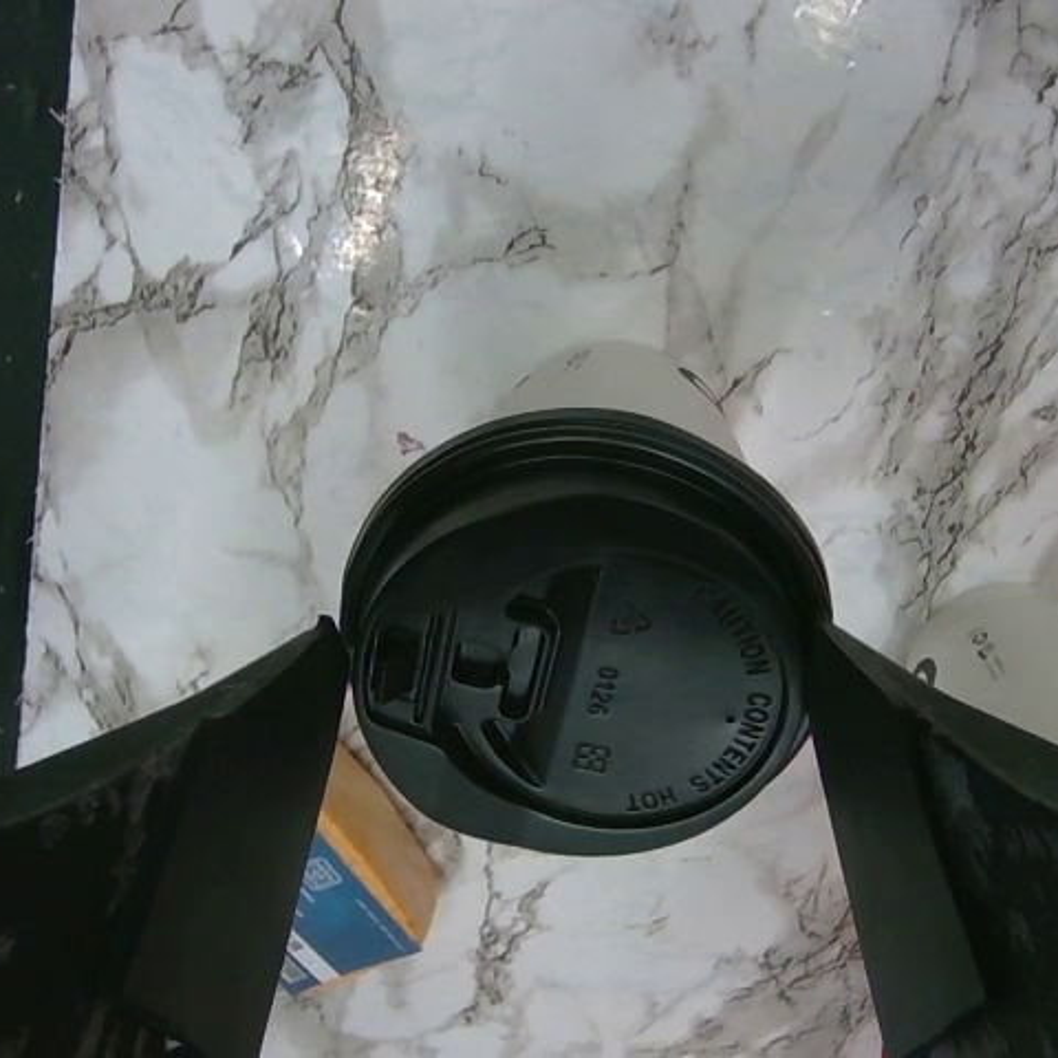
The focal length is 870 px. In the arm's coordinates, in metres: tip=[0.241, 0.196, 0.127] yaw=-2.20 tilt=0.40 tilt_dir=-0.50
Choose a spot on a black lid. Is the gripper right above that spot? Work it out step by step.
Black lid: at (583, 589)
Spot straight below the gripper: (570, 648)
Gap right in the picture ≈ 0.002 m
Gap up in the picture ≈ 0.015 m
Picture right, in the arm's axes = (cos(yaw), sin(yaw)) = (cos(-2.20), sin(-2.20)) = (-0.589, -0.808)
Picture up, in the arm's axes = (-sin(yaw), cos(yaw)) = (0.808, -0.589)
Move = gap right × picture right + gap up × picture up = 0.002 × (-0.589, -0.808) + 0.015 × (0.808, -0.589) = (0.011, -0.010) m
Goal = tip + move = (0.241, 0.196) + (0.011, -0.010) = (0.252, 0.186) m
Length of the move = √(0.011² + (-0.010)²) = 0.015 m
Lined up (within 0.02 m)? 0.015 < 0.02, so yes
